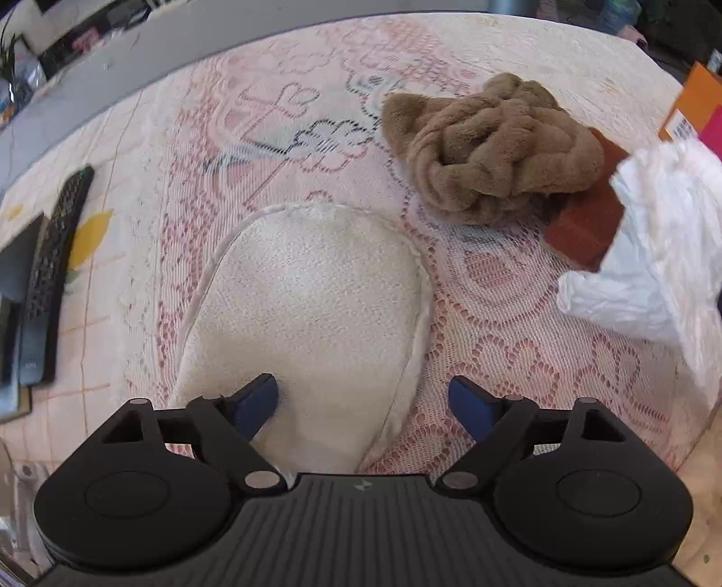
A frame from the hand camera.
How much greater is the camera distance to the spot at pixel (531, 210) than to the spot at pixel (276, 424)? Report lengths in meters. Answer: 0.035
How much greater is the camera distance to the spot at pixel (435, 92) than to the spot at pixel (461, 208)? Report lengths in meters. Answer: 0.082
How much greater is the camera distance to the spot at pixel (528, 66) than to the spot at pixel (476, 454)? Report lengths in meters. Answer: 0.195
Checking: how far is the spot at pixel (426, 298) from my camera right now? Report lengths in meters. Answer: 0.168
Give an estimate of the distance between the spot at pixel (461, 208) and the spot at pixel (476, 454). Report lengths in meters. Answer: 0.123
